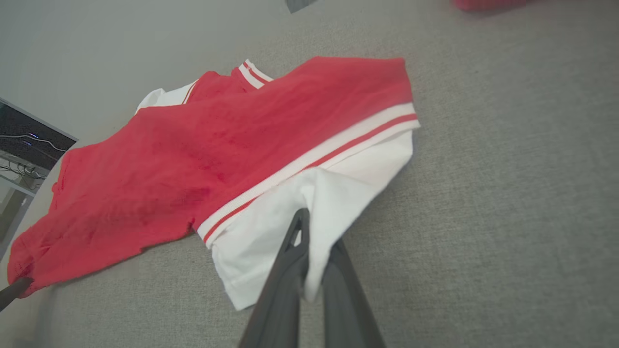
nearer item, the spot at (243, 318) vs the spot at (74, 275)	The spot at (243, 318).
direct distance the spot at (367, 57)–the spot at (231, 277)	19.6 cm.
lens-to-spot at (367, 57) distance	20.1 cm.
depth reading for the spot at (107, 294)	20.3 cm.
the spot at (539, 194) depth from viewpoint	10.8 cm.
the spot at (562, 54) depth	13.1 cm.
